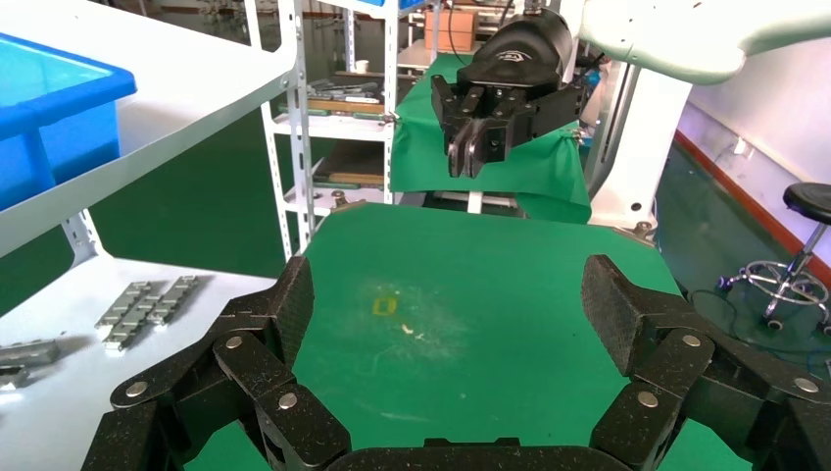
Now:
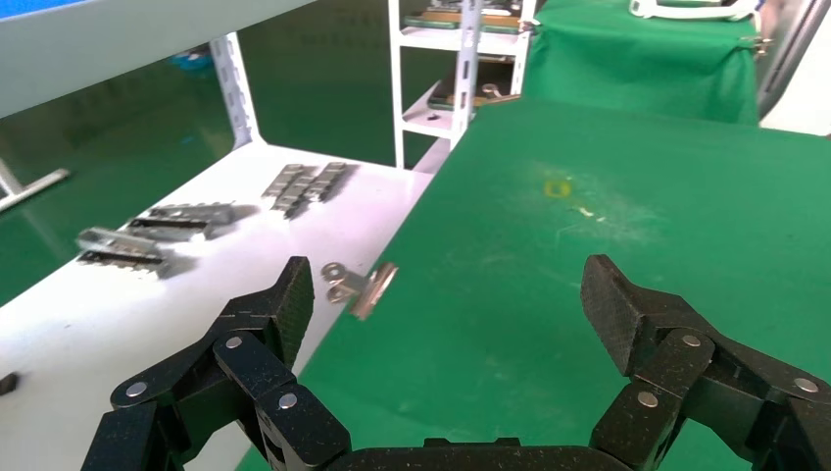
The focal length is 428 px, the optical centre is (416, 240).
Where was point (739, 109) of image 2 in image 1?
[572, 187]
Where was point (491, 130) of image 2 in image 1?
[331, 245]
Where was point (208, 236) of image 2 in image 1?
[21, 384]
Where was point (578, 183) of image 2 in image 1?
[405, 296]
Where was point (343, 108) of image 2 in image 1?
[229, 182]
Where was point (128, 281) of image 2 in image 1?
out of view
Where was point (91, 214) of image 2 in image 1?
out of view
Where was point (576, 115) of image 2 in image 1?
[411, 223]
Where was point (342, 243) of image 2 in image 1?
hidden
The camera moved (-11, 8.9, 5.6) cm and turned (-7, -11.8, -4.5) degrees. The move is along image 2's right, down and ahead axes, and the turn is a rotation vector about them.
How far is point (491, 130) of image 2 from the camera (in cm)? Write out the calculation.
Match in image 1: (331, 245)
Lens distortion: small
Corrected for the turn = (331, 245) rotated by (7, 11.8, 4.5) degrees = (422, 190)
Shift in x = 422 − 491 = -69 px
Pixels from centre = 422 − 416 = 6 px
Depth = (focal length × move right − pixels from centre × move ahead) ÷ shift = (428 × (-11) − 6 × 5.6) ÷ (-69) = (-4708 − 33.6) ÷ (-69) = -4741.6 ÷ (-69) = 68.7 cm
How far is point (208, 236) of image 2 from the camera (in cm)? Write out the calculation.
Match in image 1: (21, 384)
Lens distortion: small
Corrected for the turn = (21, 384) rotated by (7, 11.8, 4.5) degrees = (161, 289)
Shift in y = 289 − 236 = 53 px
Pixels from centre = 289 − 240 = 49 px
Depth = (focal length × move down − pixels from centre × move ahead) ÷ shift = (428 × 8.9 − 49 × 5.6) ÷ 53 = (3809.2 − 274.4) ÷ 53 = 3534.8 ÷ 53 = 66.7 cm
